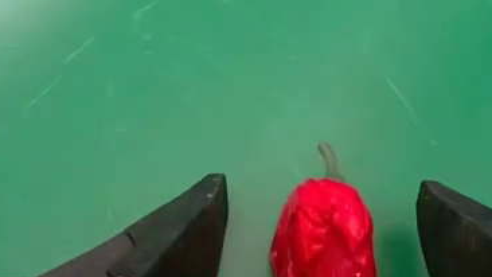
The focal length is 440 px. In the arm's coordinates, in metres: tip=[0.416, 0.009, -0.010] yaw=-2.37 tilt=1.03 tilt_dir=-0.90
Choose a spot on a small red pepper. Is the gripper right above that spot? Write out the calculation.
Small red pepper: pixel (323, 265)
Where the gripper would land: (310, 204)
Offset right in the image ≈ 0.000 m
Offset up in the image ≈ -0.021 m
Image right, in the arm's axes = (cos(yaw), sin(yaw)) = (cos(-2.37), sin(-2.37)) = (-0.717, -0.697)
Image up, in the arm's axes = (-sin(yaw), cos(yaw)) = (0.697, -0.717)
Move = offset right × image right + offset up × image up = 0.000 × (-0.717, -0.697) + (-0.021) × (0.697, -0.717) = (-0.015, 0.015) m
Target = tip + move = (0.416, 0.009) + (-0.015, 0.015) = (0.401, 0.024) m
Distance to move = √((-0.015)² + 0.015²) = 0.021 m
Lined up (within 0.02 m)? 0.021 ≥ 0.02, so no
